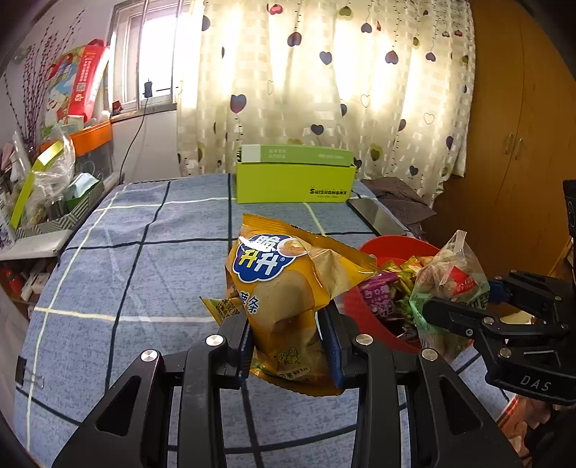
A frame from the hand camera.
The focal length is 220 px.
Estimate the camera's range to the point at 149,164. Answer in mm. Roughly 680 mm.
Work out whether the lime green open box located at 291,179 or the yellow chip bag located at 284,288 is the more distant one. The lime green open box.
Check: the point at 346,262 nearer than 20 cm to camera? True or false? True.
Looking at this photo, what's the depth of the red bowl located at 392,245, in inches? Roughly 13 in.
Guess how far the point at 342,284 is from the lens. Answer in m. Roughly 0.10 m.
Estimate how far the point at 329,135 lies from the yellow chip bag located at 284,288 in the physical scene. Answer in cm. Roughly 74 cm.
